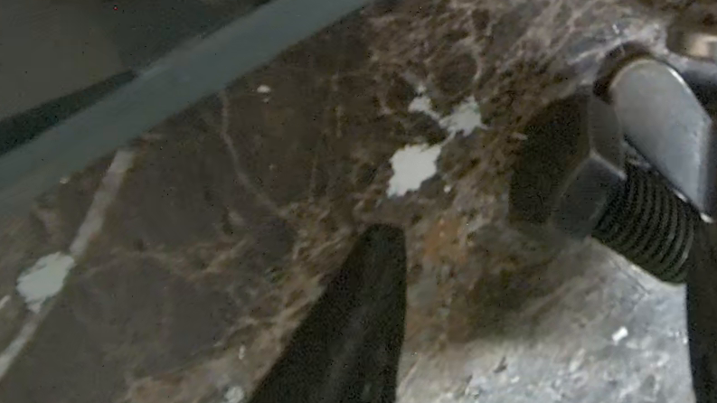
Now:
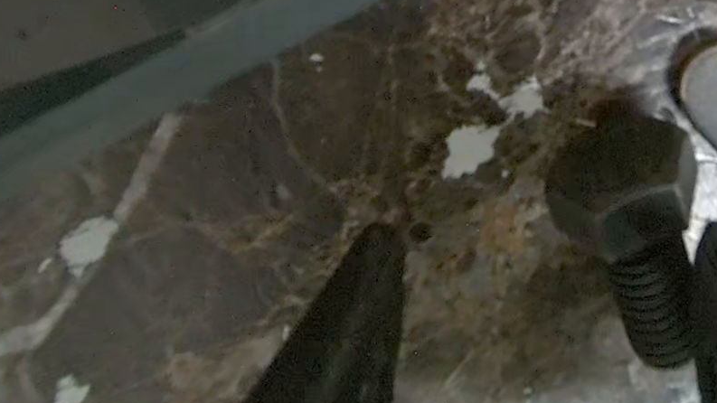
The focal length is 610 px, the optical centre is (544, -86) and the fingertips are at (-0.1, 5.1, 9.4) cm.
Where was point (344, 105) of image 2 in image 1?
[290, 132]
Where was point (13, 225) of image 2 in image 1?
out of view
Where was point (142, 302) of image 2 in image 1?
[100, 332]
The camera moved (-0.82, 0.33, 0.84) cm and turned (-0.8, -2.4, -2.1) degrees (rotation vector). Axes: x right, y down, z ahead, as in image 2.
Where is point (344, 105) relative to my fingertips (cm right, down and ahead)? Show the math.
Match in image 1: (290, 132)
Lens distortion: small
Without the rotation = (290, 132) rotated by (0.8, 2.4, 2.1) degrees = (313, 110)
Parallax in x = 313 - 344 = -31 px
Pixels from centre = 313 - 544 = -231 px
Depth = (focal length · move right - pixels from centre · move ahead) / parallax = (610 · (-0.82) - (-231) · 0.84) / (-31) = (-500.2 - (-194.04)) / (-31) = -306.16 / (-31) = 9.9 cm
Right of the camera ≈ -3.3 cm
Down from the camera ≈ 2.9 cm
From the fingertips = (right, down, depth) - fingertips = (-3.3, 2.9, 9.9) - (-0.1, 5.1, 9.4) = (-3.2, -2.2, 0.5) cm
Between the fingers? maybe
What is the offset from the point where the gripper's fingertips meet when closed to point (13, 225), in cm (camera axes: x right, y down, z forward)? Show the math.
Match in image 1: out of view, so can't triangulate
Depth ≈ 9.9 cm
Right of the camera ≈ -8.7 cm
Down from the camera ≈ 4.7 cm
From the fingertips = (right, down, depth) - fingertips = (-8.7, 4.7, 9.9) - (-0.1, 5.1, 9.4) = (-8.6, -0.4, 0.5) cm
Between the fingers? no
